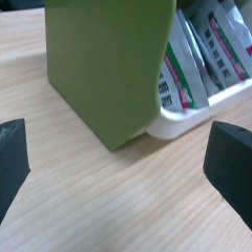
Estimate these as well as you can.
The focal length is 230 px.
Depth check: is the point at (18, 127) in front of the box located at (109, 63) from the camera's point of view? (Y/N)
Y
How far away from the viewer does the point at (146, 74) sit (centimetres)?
Somewhere near 12.9 centimetres.
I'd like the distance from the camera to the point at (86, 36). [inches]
The point at (86, 36) sits about 6.3 inches away.
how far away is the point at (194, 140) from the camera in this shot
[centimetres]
Close to 22.4 centimetres.
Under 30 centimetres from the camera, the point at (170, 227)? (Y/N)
Y
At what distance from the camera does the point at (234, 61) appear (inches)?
7.4 inches.
